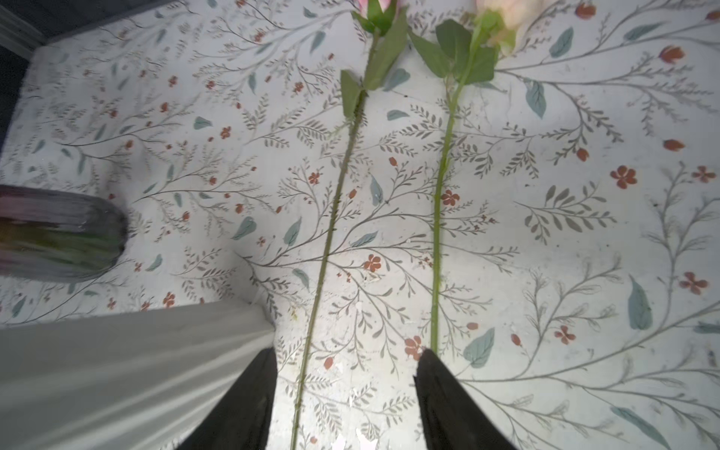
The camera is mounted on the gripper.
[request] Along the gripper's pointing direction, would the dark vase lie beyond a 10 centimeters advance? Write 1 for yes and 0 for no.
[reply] 1
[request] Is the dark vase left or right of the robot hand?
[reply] left
